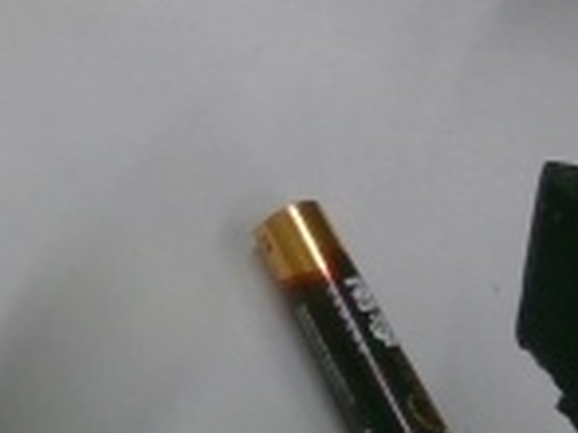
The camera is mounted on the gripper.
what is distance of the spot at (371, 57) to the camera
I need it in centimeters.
approx. 21.2 cm
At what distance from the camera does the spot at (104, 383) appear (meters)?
approx. 0.147 m
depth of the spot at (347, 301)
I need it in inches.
approx. 6.2 in
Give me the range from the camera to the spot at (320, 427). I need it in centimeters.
approx. 15.9 cm
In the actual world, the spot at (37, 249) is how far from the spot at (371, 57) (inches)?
approx. 3.9 in
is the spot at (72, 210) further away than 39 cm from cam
no
